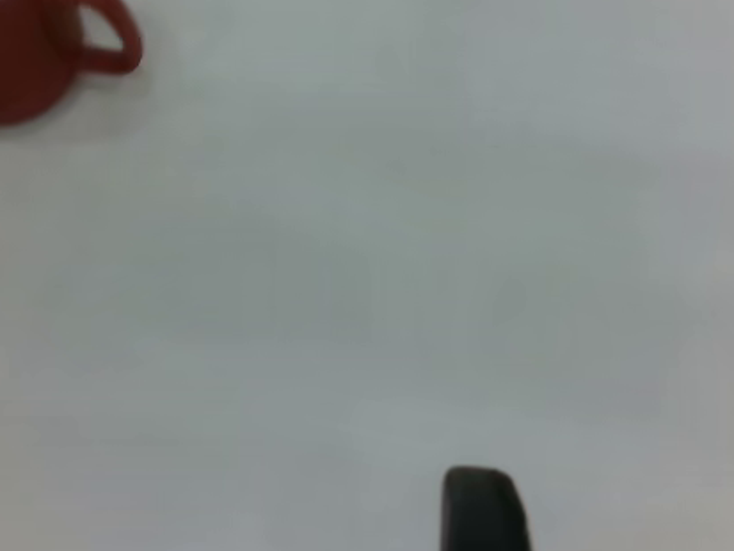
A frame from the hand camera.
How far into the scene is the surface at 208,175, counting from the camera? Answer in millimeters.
555 mm.
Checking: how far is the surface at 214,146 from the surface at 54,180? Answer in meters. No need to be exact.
0.08 m.
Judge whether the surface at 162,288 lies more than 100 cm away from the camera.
No.
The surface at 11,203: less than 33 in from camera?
Yes.
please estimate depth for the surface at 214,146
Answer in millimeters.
562 mm.
